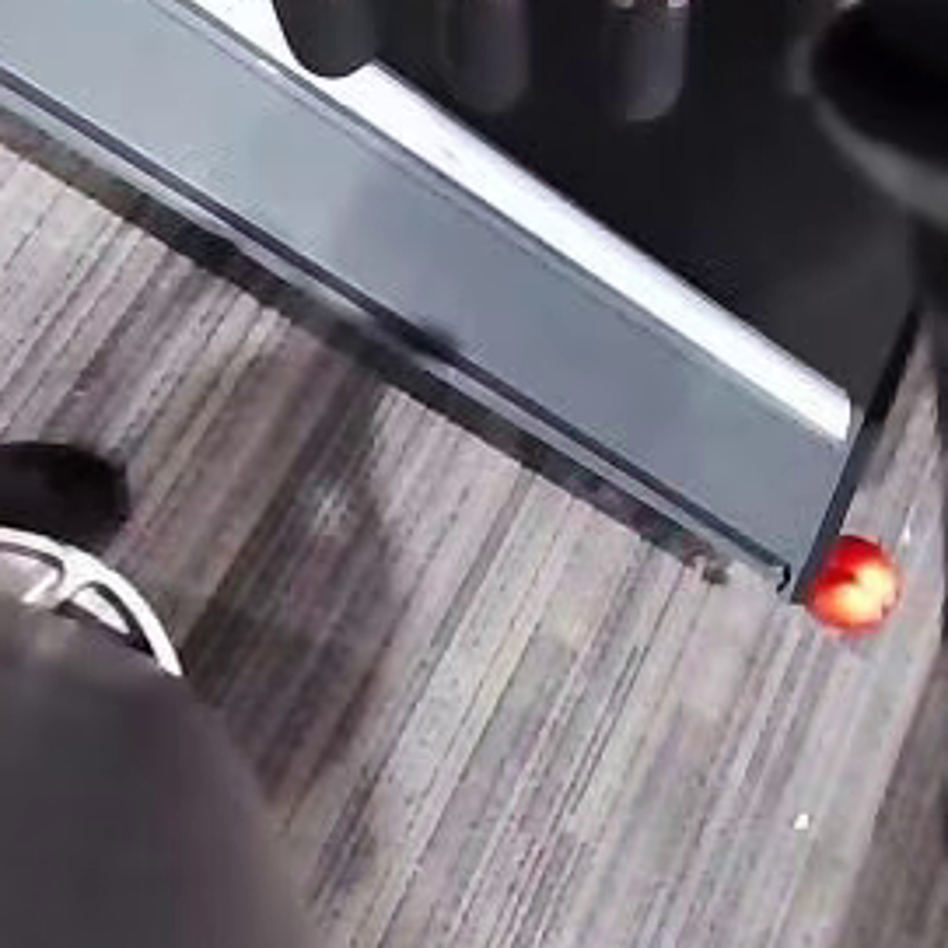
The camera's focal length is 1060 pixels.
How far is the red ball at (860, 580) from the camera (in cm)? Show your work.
Actual span ≈ 5.6 cm
Opposite edges: (836, 630), (880, 542)
Apparent span = √((880 - 836)² + (630 - 542)²) = 98 px
Distance from the camera = focal length · actual span / apparent span = 1060 · 5.6 / 98 = 60.6 cm
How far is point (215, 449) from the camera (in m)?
0.55
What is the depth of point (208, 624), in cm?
53.9
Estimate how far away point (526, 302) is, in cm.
46.7
